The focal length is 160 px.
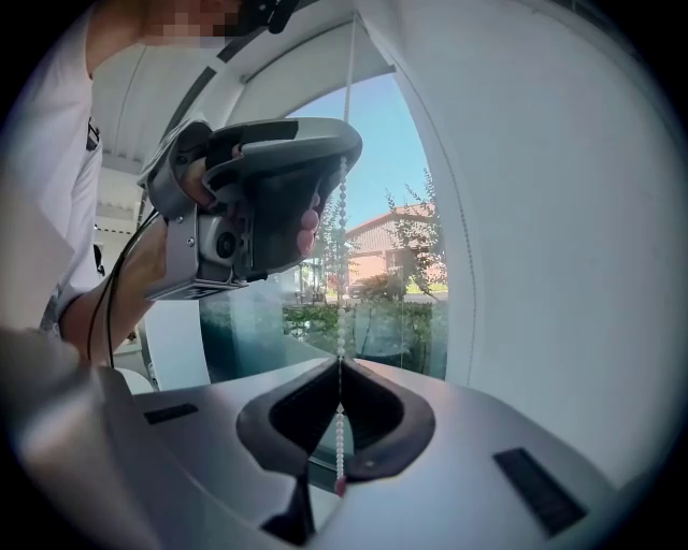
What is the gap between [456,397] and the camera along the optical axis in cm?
4.3

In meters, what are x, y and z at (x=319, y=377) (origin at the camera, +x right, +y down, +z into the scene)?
(-0.011, 0.046, 0.065)

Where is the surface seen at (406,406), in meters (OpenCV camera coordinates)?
(0.020, 0.042, 0.042)

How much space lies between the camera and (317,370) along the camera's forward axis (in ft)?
0.227

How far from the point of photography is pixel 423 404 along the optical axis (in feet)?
0.139

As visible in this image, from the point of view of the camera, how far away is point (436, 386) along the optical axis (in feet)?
0.172

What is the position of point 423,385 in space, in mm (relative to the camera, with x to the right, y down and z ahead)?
(32, 44, 55)

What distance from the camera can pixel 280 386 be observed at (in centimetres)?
5.3

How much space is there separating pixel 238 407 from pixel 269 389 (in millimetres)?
15

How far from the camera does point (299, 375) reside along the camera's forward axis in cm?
6.3

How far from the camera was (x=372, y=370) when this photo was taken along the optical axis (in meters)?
0.070

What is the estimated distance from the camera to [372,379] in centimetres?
6.2

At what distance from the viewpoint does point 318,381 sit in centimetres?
6.4
